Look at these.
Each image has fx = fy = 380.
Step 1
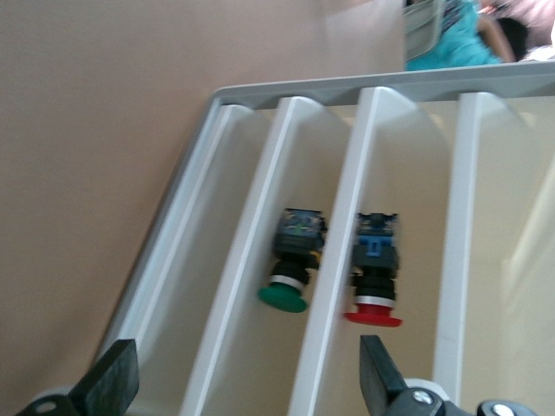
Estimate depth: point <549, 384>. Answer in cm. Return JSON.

{"result_cm": 29.0}

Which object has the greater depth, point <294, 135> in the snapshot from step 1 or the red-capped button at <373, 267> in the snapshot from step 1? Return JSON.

{"result": "point <294, 135> in the snapshot from step 1"}

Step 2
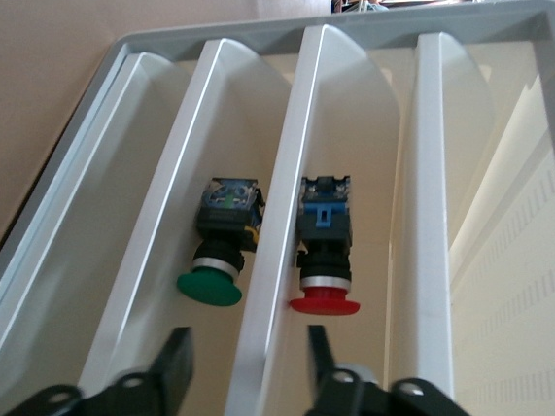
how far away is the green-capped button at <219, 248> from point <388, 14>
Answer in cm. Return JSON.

{"result_cm": 17.1}

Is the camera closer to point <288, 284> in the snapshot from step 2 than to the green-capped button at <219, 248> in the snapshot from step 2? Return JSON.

{"result": true}

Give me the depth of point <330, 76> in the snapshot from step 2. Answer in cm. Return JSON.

{"result_cm": 24.6}

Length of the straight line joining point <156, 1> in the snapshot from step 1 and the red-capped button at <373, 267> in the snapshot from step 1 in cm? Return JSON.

{"result_cm": 25.1}

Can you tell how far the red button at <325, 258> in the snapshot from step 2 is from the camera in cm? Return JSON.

{"result_cm": 20.5}

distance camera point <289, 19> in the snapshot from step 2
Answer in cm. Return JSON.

{"result_cm": 24.0}

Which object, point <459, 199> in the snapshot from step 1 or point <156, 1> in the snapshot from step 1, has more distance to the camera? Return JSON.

{"result": "point <156, 1> in the snapshot from step 1"}

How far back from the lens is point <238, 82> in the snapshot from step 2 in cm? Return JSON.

{"result_cm": 26.0}

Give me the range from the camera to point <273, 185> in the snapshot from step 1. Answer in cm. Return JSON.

{"result_cm": 28.5}

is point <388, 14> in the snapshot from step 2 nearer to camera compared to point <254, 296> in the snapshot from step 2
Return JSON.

{"result": false}

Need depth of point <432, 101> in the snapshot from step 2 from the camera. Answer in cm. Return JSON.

{"result_cm": 19.5}

